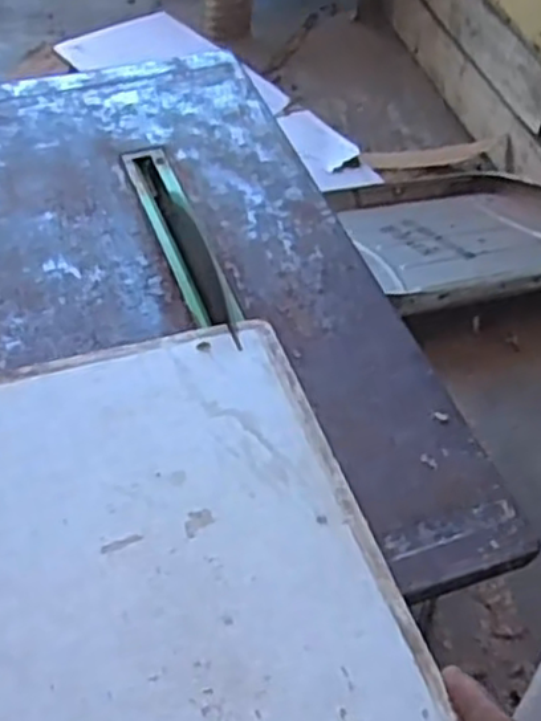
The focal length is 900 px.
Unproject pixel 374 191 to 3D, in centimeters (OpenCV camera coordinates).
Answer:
(13.7, -22.3, 118.7)

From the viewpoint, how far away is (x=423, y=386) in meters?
0.55

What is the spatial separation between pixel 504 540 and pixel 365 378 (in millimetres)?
127

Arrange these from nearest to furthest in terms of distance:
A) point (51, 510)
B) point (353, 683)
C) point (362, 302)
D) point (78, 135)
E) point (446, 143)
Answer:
point (353, 683) → point (51, 510) → point (362, 302) → point (78, 135) → point (446, 143)

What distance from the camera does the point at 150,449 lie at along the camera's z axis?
49.7 cm

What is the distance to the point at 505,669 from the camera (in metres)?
0.69

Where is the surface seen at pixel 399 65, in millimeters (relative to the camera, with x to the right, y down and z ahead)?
(204, -467, 1422)

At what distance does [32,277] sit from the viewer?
0.58 meters

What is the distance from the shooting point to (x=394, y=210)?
1.15 m

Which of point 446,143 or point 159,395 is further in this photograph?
point 446,143

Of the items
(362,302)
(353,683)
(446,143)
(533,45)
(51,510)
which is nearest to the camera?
(353,683)

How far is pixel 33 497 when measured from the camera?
472 millimetres

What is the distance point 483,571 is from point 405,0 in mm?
1191

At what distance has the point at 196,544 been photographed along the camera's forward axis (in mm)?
464

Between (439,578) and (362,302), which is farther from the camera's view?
(362,302)

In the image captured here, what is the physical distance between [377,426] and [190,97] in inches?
13.13

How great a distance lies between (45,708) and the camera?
1.338 feet

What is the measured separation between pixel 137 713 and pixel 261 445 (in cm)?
15.7

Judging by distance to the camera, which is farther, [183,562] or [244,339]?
[244,339]

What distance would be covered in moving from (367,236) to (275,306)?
0.50 m

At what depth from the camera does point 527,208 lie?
1.11 metres

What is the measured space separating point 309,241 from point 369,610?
0.27m

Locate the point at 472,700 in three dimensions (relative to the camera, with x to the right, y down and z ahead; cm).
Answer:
(9.2, 15.5, 41.2)
